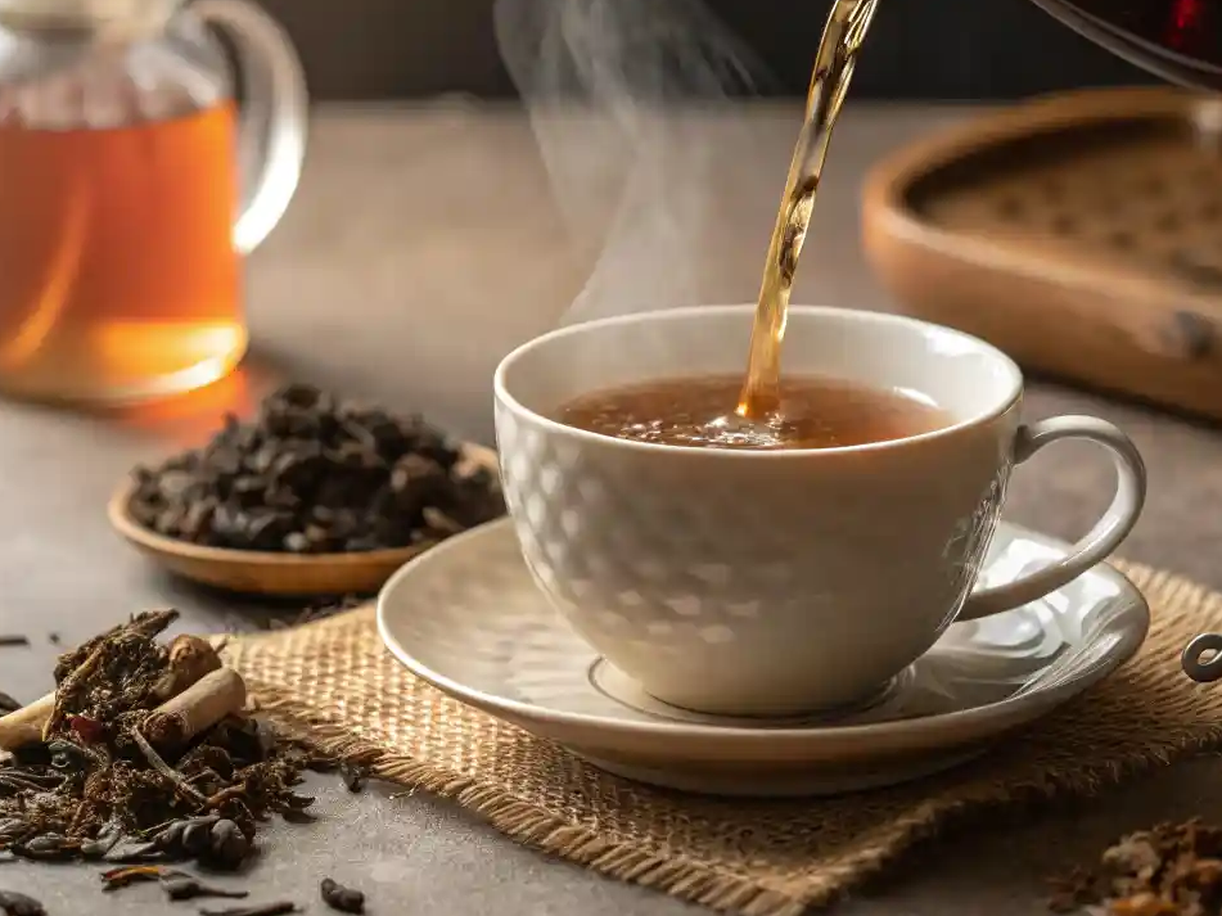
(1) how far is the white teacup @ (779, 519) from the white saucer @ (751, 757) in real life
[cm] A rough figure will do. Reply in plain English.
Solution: Between the white saucer @ (751, 757) and the white teacup @ (779, 519), the distance is 4 cm.
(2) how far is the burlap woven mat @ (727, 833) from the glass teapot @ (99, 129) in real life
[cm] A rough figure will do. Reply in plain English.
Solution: Between the glass teapot @ (99, 129) and the burlap woven mat @ (727, 833), the distance is 34 cm.
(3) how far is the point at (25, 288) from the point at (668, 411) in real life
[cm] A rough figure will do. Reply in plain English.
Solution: Between the point at (668, 411) and the point at (25, 288), the distance is 27 cm.
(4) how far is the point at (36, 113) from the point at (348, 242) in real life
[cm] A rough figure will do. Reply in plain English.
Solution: Between the point at (348, 242) and the point at (36, 113), the distance is 20 cm.
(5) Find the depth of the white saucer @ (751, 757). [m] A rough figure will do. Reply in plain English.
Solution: Measured from the camera, the white saucer @ (751, 757) is 0.65 m away.
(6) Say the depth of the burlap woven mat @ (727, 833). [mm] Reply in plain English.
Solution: In camera coordinates, the burlap woven mat @ (727, 833) has a depth of 656 mm.
